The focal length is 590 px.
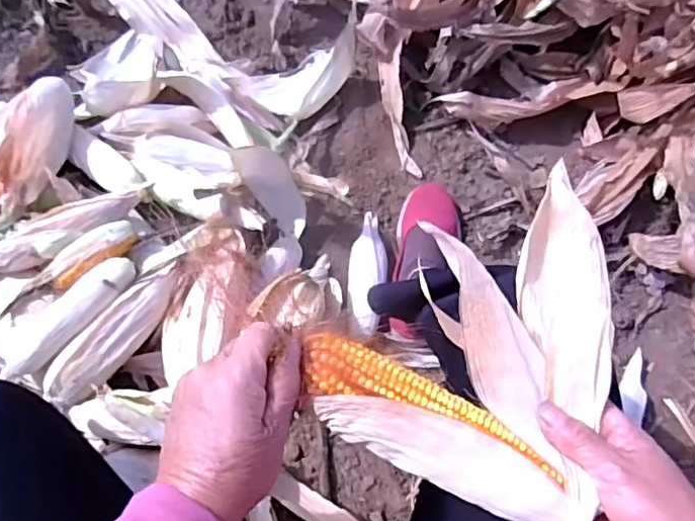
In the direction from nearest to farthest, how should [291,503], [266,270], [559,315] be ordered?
[559,315]
[291,503]
[266,270]

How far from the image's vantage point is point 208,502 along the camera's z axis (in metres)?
0.31

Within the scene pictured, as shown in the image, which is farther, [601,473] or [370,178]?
[370,178]

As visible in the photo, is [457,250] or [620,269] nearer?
[457,250]

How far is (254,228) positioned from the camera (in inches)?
34.10

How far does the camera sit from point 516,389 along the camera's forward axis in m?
0.38

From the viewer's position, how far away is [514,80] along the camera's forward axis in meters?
1.06

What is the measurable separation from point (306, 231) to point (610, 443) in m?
0.68

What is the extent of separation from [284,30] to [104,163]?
40.3 cm

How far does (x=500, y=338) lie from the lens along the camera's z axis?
14.43 inches

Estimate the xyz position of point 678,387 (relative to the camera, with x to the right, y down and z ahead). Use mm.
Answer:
(488, 189, 880)

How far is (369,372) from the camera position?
351 mm

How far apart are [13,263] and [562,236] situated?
28.66 inches

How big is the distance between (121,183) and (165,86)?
0.767 feet

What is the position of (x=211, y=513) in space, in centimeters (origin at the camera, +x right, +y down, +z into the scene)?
(-7.2, 13.4, 30.7)

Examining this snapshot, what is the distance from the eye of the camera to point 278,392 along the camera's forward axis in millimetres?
332

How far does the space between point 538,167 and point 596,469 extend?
2.387ft

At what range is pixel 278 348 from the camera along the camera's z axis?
13.27 inches

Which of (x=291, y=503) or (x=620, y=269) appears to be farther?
(x=620, y=269)

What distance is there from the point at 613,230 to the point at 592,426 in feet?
2.10

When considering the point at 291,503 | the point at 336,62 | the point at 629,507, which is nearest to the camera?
the point at 629,507

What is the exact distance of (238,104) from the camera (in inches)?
39.75

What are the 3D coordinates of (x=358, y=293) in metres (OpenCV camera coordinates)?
(0.016, 0.051, 0.894)
